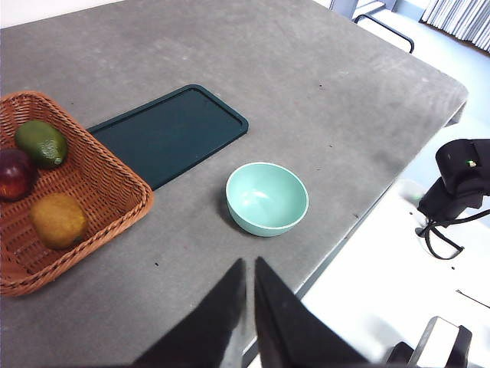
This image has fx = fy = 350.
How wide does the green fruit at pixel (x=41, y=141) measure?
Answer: 50 mm.
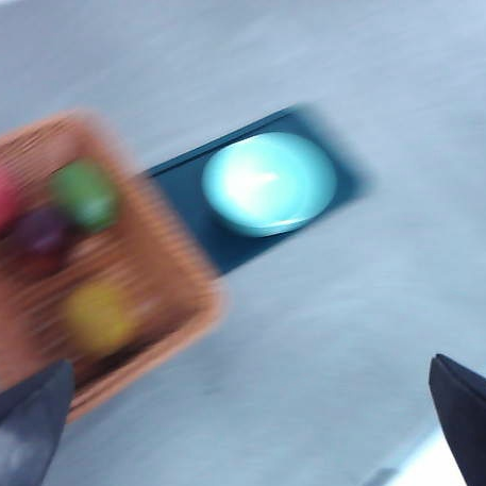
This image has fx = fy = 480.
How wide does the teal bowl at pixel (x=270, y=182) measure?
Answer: 119 mm.
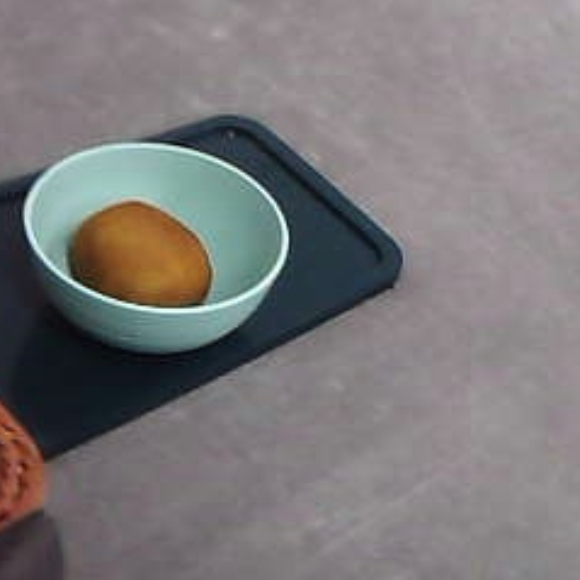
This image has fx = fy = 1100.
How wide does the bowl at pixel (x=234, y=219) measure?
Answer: 119 mm.
